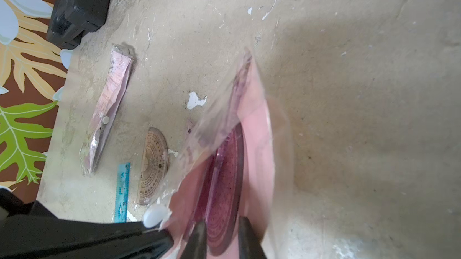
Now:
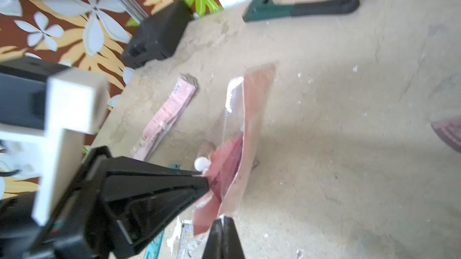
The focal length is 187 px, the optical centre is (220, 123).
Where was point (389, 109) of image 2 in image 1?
[381, 37]
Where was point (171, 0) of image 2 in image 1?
out of view
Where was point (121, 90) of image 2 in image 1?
[64, 79]
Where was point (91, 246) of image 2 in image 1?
moved
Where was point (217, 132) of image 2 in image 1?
[162, 114]
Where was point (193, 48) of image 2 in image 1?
[125, 6]
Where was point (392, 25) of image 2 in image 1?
out of view
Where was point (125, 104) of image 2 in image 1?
[70, 96]
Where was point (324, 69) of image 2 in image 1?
out of view
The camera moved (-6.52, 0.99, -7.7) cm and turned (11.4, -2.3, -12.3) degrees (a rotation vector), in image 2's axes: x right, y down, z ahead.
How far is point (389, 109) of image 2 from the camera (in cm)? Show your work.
Same point in image 1: (381, 37)
Lens distortion: small, but non-square pixels can throw off triangulation
Depth by eye ≈ 20.7 cm
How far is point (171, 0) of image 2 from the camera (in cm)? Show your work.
Same point in image 1: out of view, so can't triangulate
Depth by eye ≈ 63.8 cm
